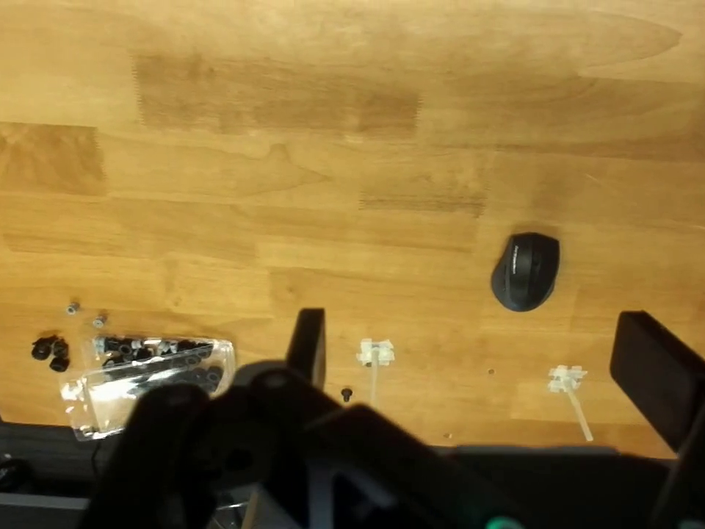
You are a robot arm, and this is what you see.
Q1. Hey, which is nearer the camera, the surface at column 64, row 441 or the surface at column 106, row 397?
A1. The surface at column 106, row 397.

Q2. What depth does the camera see the surface at column 114, row 129 at?
A2. About 0.548 meters.

Q3. How much farther away does the surface at column 296, row 146 sit than the surface at column 291, row 365?
A3. About 0.421 meters.

Q4. From this vantage point, how far off is the surface at column 449, row 50?
A4. About 0.491 meters.

Q5. How much distance separates the camera from the surface at column 327, row 323?
A5. About 0.666 meters.

